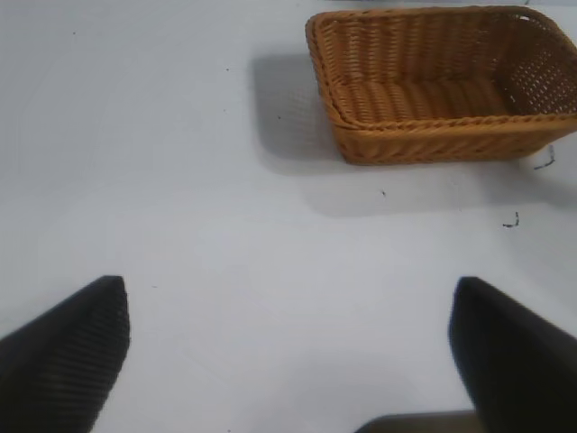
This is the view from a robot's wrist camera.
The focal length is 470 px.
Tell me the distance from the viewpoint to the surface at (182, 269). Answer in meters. 0.361
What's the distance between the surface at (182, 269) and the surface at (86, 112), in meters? 0.201
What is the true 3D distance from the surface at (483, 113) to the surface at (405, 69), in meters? 0.093
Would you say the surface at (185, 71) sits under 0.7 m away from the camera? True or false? True
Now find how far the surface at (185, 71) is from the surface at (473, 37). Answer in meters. 0.303
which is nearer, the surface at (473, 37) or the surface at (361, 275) surface at (361, 275)
